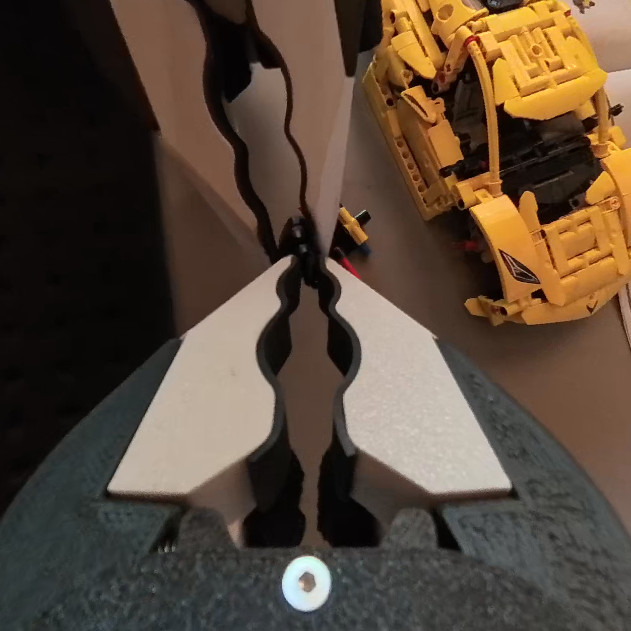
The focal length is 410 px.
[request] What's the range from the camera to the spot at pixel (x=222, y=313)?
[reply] About 10.4 cm.
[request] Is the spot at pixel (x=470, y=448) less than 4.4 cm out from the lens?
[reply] No.
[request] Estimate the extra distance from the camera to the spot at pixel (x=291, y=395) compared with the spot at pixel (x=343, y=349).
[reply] About 13.1 cm.
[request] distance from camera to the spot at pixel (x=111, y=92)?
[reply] About 21.7 cm.
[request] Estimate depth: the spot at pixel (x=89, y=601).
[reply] About 4.9 cm.
